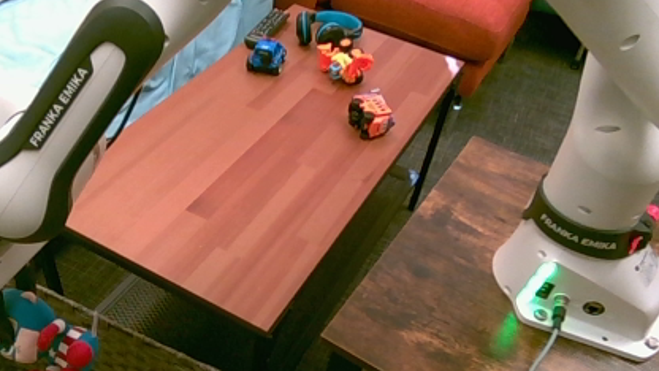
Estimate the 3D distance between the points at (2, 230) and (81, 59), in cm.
17.5
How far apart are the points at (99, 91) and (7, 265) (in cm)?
31.1
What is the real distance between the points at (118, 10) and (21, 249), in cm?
36.9
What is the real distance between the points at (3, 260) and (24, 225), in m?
0.188
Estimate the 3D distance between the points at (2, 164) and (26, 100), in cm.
10.9
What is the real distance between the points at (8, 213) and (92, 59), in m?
0.157
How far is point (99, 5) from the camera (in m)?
0.491
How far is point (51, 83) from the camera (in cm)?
50.7
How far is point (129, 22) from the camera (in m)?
0.486
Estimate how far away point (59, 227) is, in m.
0.574
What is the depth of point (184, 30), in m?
0.519
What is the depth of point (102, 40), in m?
0.491
